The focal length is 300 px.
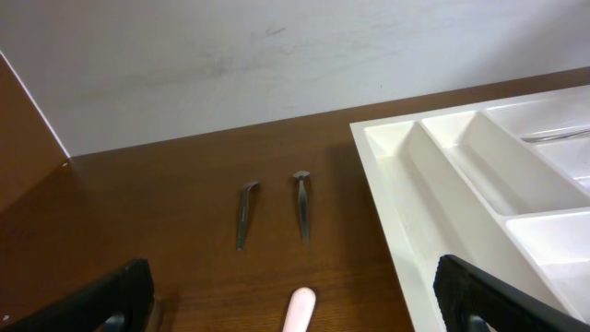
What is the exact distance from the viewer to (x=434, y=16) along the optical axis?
522 millimetres

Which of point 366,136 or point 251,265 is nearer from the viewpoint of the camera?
point 251,265

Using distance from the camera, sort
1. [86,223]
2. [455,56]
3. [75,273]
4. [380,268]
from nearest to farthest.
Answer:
[380,268] < [75,273] < [86,223] < [455,56]

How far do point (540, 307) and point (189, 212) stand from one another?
40.6cm

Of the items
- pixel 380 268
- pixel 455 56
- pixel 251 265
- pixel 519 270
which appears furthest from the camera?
pixel 455 56

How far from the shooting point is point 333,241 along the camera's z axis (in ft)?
1.06

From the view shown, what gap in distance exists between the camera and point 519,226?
0.805ft

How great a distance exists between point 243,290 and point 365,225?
0.14 metres

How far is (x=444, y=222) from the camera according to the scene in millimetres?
313

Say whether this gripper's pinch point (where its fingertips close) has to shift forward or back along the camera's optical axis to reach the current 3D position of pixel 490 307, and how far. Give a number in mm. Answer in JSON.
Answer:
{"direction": "back", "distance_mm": 26}

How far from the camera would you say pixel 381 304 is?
25.3 cm

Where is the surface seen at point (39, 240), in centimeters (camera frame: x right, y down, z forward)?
(-36.8, 10.5, 42.4)

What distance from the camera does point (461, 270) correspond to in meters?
0.08

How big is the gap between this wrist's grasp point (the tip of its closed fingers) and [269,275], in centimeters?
22.0

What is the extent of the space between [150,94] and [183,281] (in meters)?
0.42

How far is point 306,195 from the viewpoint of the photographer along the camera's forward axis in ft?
1.30

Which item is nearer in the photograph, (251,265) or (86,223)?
(251,265)

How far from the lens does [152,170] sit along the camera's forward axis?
54.1 centimetres

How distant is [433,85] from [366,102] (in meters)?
0.13

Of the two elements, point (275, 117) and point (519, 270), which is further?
point (275, 117)

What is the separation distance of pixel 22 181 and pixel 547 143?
832 mm

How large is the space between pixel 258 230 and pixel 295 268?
7.7 cm

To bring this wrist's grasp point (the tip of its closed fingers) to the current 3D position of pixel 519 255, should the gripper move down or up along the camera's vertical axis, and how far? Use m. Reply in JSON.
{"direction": "down", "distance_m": 0.032}

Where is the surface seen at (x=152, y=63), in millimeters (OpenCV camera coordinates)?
(-272, -196, 565)

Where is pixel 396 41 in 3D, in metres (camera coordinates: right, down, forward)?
(0.185, -0.228, 0.545)

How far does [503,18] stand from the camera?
525mm

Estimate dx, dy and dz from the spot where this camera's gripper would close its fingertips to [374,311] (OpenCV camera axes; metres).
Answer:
(0.067, 0.087, 0.153)
